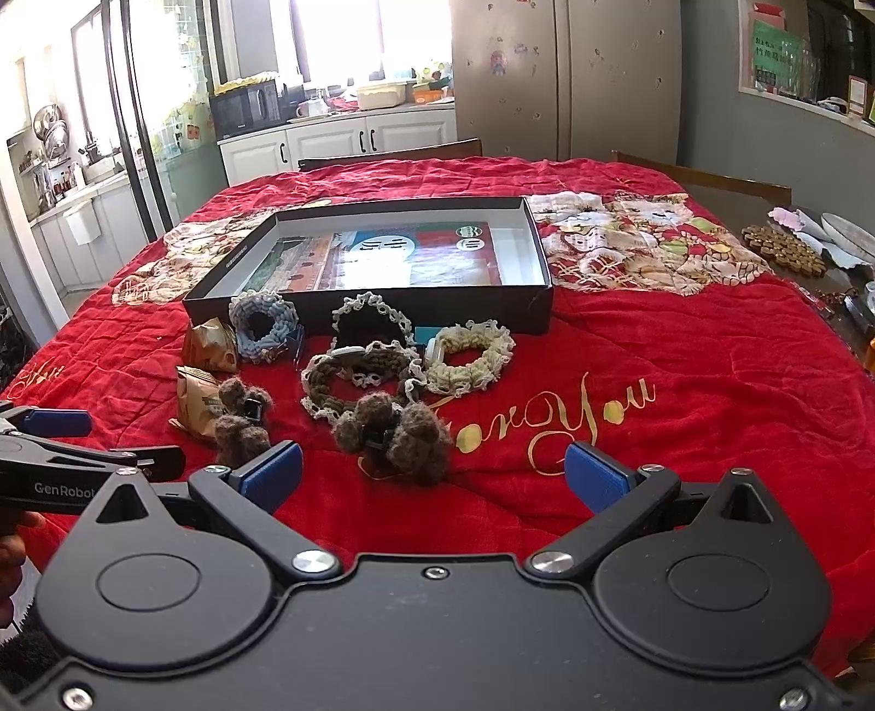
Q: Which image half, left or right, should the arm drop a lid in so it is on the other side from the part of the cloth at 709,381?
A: left
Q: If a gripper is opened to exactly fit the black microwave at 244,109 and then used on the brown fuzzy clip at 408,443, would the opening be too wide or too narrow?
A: too wide
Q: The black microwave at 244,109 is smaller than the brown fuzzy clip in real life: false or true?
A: false
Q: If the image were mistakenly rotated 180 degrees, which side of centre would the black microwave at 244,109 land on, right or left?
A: right
